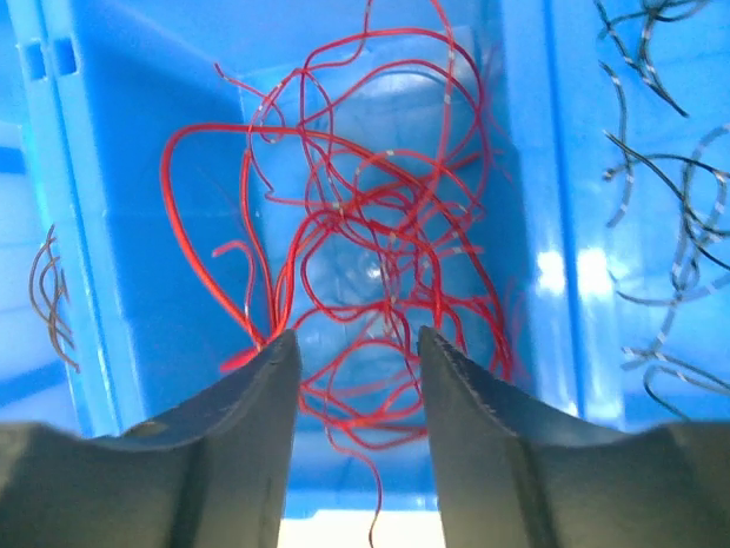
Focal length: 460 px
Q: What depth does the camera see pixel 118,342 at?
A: 0.156m.
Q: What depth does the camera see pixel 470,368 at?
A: 0.105m.
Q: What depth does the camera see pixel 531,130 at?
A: 0.120m.
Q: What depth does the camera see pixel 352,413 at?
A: 0.254m.
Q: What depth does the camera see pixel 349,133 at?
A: 0.236m.
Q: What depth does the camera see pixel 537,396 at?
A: 0.129m.
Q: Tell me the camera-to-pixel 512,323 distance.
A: 0.168m.
